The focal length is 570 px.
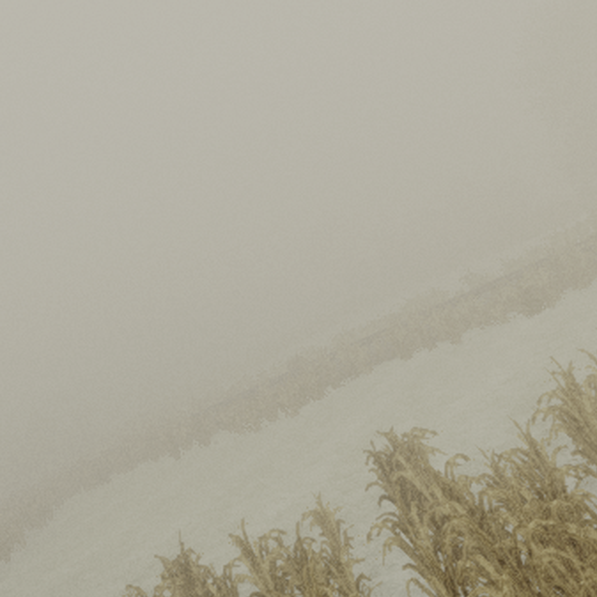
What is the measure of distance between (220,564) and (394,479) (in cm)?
687

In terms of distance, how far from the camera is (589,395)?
873cm

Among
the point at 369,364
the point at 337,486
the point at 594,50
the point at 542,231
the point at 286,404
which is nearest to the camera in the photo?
the point at 337,486

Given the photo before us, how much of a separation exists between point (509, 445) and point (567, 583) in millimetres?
7158

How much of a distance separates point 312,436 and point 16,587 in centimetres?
1322

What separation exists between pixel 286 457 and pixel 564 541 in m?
15.8

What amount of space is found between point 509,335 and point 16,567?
2371cm

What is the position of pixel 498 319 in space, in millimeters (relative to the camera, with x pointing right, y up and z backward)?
(7528, -696, -23334)

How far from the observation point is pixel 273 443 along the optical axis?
980 inches

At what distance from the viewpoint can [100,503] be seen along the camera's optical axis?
3134cm

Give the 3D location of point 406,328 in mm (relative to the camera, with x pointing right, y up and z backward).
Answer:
(4728, -1254, -27023)

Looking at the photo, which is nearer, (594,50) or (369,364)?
(369,364)

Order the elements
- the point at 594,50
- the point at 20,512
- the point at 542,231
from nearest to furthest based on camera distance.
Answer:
the point at 20,512, the point at 594,50, the point at 542,231

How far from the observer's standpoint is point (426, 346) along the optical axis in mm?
25189

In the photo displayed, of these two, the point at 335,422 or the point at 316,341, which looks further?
the point at 316,341

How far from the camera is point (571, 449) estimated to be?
11618 mm

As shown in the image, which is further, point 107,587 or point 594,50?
point 594,50
